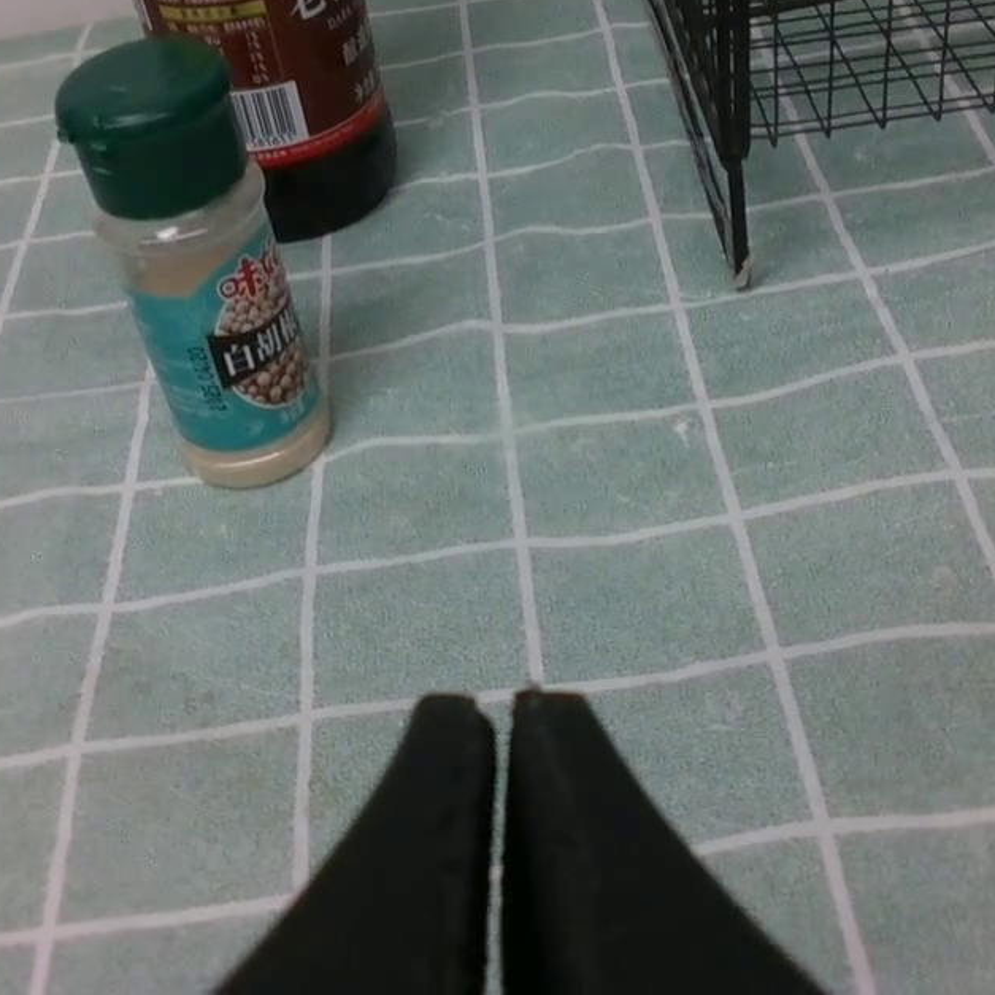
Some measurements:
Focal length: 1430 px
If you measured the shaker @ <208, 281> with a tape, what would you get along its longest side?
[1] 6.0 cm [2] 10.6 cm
[2] 10.6 cm

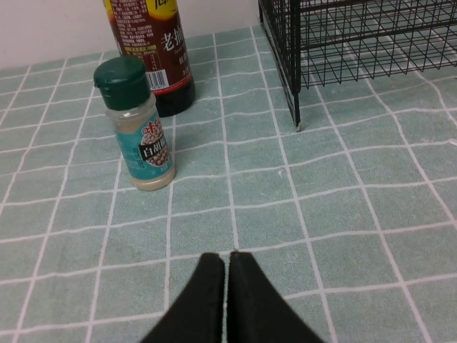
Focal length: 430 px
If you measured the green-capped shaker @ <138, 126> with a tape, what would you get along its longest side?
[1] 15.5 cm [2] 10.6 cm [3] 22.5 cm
[2] 10.6 cm

